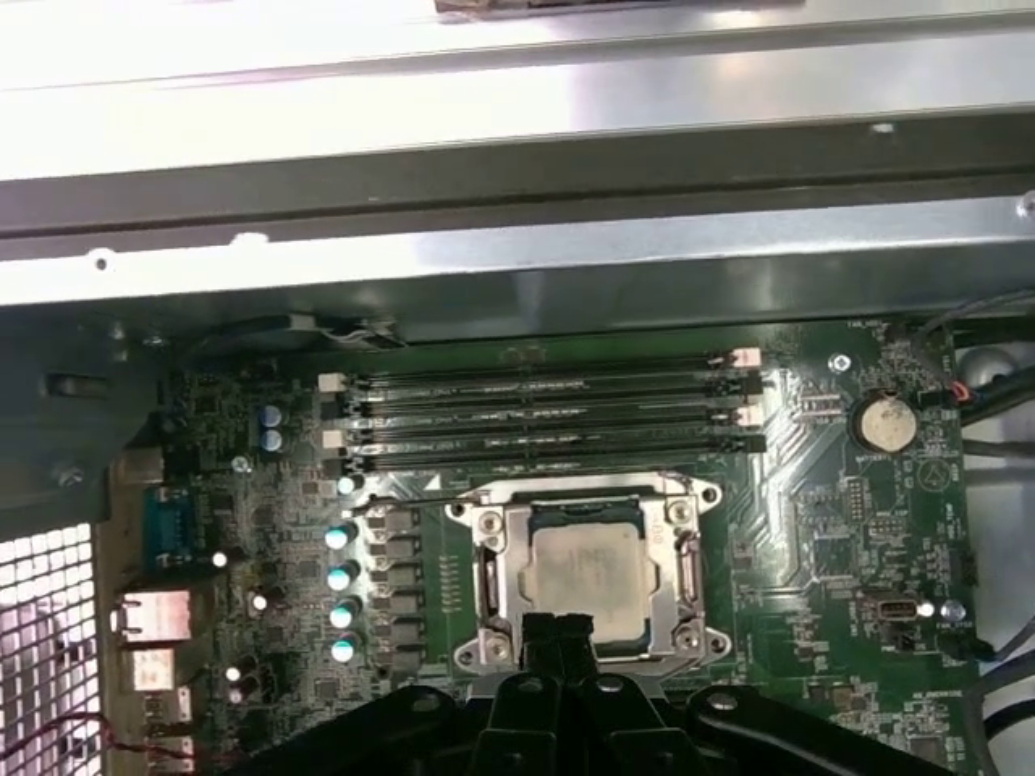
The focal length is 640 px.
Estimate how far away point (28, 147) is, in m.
0.27
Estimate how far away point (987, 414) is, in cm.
24.6
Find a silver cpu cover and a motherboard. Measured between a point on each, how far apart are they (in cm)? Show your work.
Silver cpu cover: at (602, 545), depth ≈ 23.2 cm
Motherboard: at (738, 493), depth ≈ 23.9 cm
Offset in the image plane ≈ 5.5 cm
Depth offset = 23.9 − 23.2 = 0.7 cm
Distance = √(offset in the image plane² + depth offset²) = √(5.5² + 0.7²) = 5.5 cm
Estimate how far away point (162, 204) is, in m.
0.10
